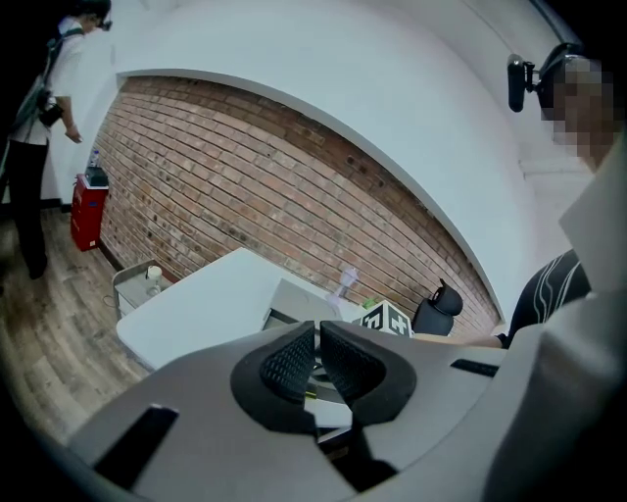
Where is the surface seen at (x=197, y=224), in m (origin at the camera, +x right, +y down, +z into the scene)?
(-0.585, -0.130, 0.620)

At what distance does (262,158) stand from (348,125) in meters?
0.40

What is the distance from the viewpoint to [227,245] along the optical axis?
2.167ft

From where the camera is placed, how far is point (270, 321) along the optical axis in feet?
1.11

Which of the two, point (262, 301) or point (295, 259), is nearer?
point (262, 301)

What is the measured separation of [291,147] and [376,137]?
1.224 feet

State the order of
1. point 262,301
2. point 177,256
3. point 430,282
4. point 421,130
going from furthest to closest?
point 430,282
point 177,256
point 421,130
point 262,301

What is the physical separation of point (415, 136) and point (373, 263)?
0.66 m

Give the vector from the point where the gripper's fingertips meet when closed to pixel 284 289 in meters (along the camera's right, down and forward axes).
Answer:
(-0.099, 0.067, 0.326)

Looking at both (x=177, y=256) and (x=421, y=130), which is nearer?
(x=421, y=130)

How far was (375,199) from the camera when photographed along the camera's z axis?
0.69m

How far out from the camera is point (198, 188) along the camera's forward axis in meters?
0.58

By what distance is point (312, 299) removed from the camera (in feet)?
1.56

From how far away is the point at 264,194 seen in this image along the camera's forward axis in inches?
24.77

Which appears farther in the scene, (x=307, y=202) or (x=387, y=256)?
(x=387, y=256)

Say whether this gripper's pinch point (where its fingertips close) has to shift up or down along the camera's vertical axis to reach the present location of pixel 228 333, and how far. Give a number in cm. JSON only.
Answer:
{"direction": "down", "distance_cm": 11.4}

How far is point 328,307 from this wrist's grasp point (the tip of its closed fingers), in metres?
0.41

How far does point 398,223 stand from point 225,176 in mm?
893

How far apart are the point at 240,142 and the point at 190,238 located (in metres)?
0.54

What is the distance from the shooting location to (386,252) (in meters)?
0.75

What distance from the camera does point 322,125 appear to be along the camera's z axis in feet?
1.89

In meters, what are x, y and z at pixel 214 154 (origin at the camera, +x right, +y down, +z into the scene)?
(-0.483, -0.460, 0.555)

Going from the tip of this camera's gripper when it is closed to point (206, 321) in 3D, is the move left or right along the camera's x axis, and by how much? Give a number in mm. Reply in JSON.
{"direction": "left", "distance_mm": 222}

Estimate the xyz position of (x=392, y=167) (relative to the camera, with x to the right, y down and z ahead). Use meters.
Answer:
(0.348, -0.372, 0.568)

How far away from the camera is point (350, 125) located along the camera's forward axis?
0.47m

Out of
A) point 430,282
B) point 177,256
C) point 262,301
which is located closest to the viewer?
point 262,301

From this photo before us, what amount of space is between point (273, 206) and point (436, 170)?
2.641ft
